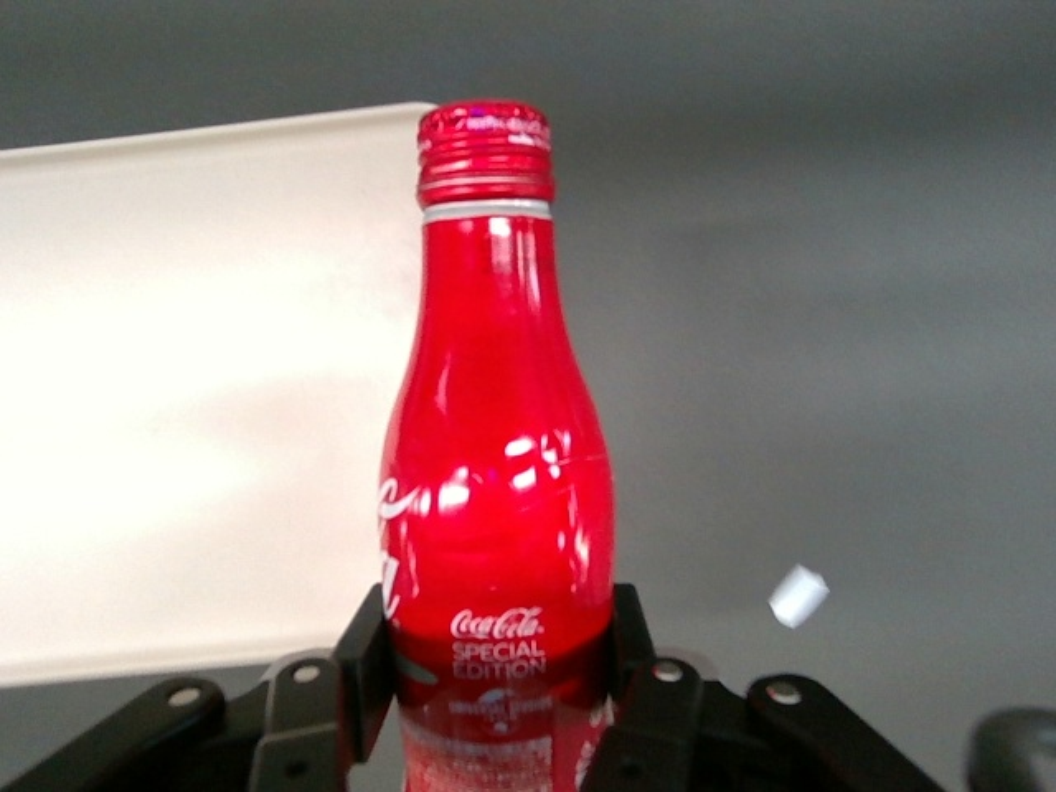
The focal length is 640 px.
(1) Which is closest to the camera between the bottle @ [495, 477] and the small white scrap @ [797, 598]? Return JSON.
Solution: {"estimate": "bottle"}
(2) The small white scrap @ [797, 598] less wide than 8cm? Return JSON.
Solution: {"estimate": true}
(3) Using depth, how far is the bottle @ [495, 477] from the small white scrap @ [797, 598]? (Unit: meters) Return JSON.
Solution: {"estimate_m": 0.290}
